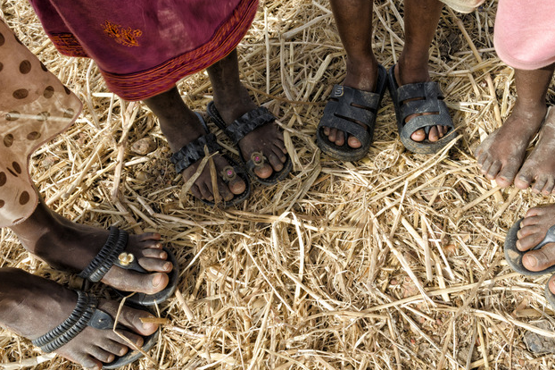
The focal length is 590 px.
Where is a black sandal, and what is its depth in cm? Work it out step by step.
Position in the image: (352, 118)
Endpoints: (330, 155), (380, 65)
Size in the image = sqrt((380 - 330)^2 + (155 - 65)^2) = 103 px
Actual size: about 15.8 cm
Depth = focal length * actual size / size in the image = 590 * 15.8 / 103 = 90.5 cm
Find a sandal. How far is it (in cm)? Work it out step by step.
Position in the image: (89, 320)
Endpoints: (33, 340), (155, 342)
Size in the image = sqrt((155 - 33)^2 + (342 - 340)^2) = 122 px
Actual size: about 16.2 cm
Depth = focal length * actual size / size in the image = 590 * 16.2 / 122 = 78.3 cm
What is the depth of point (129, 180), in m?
0.938
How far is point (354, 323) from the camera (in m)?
0.781
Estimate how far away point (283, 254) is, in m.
0.838
